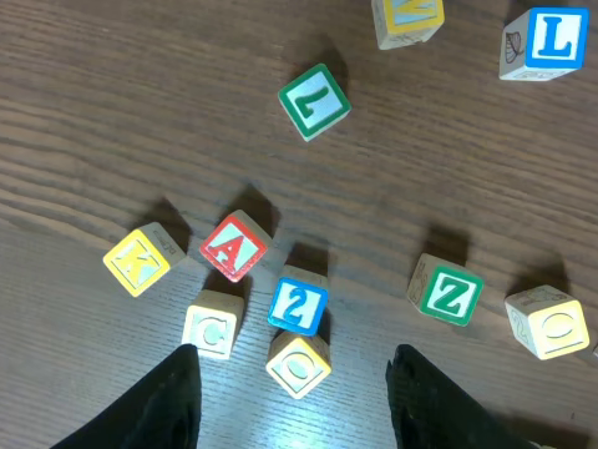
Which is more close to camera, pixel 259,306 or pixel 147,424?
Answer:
pixel 147,424
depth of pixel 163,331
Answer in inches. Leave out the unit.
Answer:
10.6
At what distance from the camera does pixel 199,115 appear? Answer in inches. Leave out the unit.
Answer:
9.8
